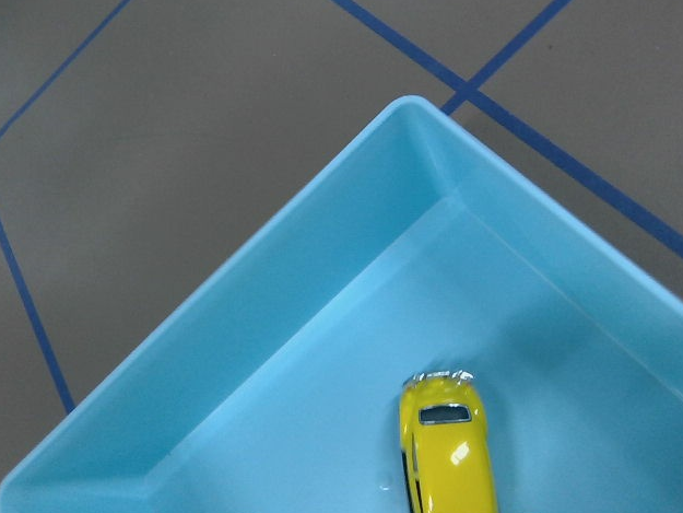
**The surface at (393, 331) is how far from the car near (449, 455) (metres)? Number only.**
0.082

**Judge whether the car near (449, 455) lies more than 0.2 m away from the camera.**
Yes.

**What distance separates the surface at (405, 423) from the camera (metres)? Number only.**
0.282

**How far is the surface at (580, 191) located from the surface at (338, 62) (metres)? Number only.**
0.215

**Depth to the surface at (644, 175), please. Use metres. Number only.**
0.291

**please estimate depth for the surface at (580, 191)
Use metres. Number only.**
0.302

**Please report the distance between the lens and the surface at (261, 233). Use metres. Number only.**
0.259

